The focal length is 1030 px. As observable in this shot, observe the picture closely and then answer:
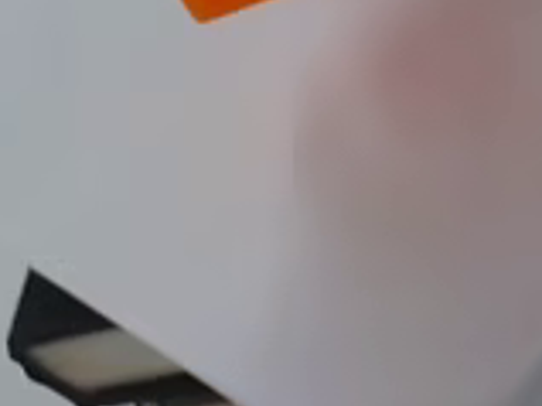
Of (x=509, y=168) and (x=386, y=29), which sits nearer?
(x=509, y=168)

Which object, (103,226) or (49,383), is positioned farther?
(49,383)

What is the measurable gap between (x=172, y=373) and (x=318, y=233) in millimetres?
93

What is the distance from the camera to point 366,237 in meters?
0.139

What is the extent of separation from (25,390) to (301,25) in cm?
27.6

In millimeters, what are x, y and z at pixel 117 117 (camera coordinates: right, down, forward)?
(-27, -15, 181)

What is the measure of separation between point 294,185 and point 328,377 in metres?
0.033

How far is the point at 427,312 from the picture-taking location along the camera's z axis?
12.7cm

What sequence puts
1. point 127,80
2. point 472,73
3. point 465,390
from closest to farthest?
1. point 465,390
2. point 472,73
3. point 127,80

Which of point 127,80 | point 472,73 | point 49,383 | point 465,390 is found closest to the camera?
point 465,390

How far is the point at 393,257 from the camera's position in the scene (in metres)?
0.134

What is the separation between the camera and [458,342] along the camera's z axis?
0.403 ft

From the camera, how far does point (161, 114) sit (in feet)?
0.576

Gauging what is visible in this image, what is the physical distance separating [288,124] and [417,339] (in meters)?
0.047

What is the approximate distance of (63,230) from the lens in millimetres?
166

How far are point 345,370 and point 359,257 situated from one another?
0.017 m

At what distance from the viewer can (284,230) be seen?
0.477 feet

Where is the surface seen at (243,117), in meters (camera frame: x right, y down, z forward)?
(-0.004, -0.014, 0.166)

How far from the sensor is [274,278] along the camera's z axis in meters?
0.140

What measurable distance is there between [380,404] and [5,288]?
361 millimetres

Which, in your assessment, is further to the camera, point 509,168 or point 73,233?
point 73,233

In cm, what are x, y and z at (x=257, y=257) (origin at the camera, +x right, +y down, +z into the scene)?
(-0.2, 0.8, 14.4)

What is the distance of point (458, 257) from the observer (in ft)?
0.427
